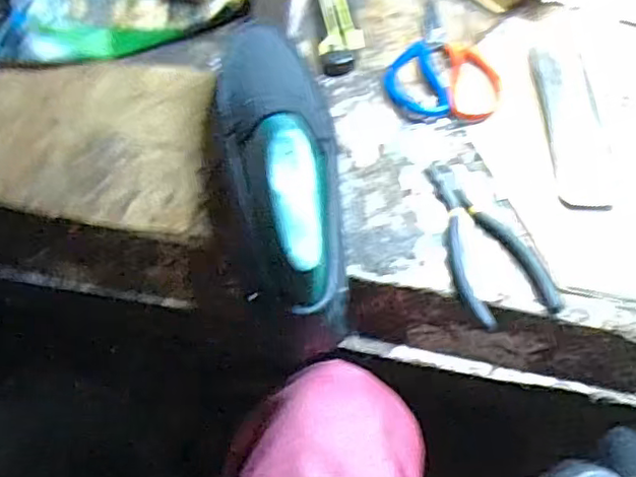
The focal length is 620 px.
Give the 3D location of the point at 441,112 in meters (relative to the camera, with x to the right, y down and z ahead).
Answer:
(0.110, -0.113, 0.556)

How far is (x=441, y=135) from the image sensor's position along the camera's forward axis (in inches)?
21.41

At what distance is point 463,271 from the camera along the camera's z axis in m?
0.46

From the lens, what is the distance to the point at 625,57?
1.971 ft

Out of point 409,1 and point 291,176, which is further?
point 409,1

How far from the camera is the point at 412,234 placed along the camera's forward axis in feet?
1.59

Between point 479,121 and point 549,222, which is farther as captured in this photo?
point 479,121

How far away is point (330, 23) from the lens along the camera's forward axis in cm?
60.0

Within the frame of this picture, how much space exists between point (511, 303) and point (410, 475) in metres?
0.14

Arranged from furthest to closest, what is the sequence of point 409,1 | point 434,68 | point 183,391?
point 183,391, point 409,1, point 434,68

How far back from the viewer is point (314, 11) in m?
0.61

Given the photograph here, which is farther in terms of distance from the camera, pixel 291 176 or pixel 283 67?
pixel 283 67

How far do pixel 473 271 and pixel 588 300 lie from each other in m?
0.09

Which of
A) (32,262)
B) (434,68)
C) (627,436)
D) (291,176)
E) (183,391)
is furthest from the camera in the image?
(183,391)

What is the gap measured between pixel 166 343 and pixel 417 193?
0.54m

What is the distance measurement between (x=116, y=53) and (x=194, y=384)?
21.14 inches

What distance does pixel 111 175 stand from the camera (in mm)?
502

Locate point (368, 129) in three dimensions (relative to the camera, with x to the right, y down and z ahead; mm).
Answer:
(44, -95, 544)

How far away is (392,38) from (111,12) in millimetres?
266

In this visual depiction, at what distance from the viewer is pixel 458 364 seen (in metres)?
0.48

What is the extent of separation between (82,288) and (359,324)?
9.02 inches

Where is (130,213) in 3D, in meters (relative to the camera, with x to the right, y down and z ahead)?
(-0.144, -0.019, 0.478)

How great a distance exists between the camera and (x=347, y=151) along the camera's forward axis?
1.730 ft
